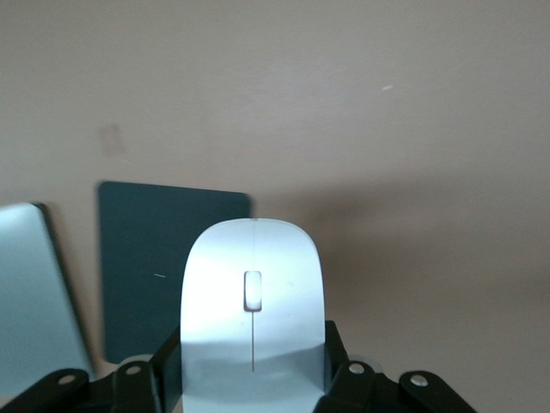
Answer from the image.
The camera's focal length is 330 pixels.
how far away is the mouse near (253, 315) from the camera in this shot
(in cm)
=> Its depth is about 13.3 centimeters.
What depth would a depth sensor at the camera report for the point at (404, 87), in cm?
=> The camera is 28.8 centimeters from the point at (404, 87).
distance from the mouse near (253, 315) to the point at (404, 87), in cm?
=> They're about 24.6 centimeters apart.
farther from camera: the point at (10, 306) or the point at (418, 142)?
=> The more distant is the point at (10, 306).
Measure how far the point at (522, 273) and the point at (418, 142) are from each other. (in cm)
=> Estimated: 15.8 centimeters.
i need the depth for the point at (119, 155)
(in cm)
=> Looks like 32.7 centimeters.
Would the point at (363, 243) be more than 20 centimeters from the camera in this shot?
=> yes
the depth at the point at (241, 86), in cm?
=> Around 30.2 centimeters.
